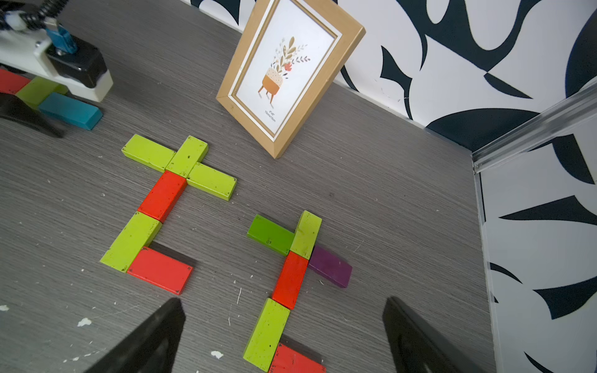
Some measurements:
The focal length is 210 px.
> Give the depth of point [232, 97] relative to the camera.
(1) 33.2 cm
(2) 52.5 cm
1
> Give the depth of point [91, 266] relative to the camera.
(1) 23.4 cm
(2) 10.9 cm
1
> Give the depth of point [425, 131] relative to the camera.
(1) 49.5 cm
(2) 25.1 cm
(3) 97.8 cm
1
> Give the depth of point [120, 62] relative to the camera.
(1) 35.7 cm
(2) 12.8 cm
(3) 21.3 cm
1
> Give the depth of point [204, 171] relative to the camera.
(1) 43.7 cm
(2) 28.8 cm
2
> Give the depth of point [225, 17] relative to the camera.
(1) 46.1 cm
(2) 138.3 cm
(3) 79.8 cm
1
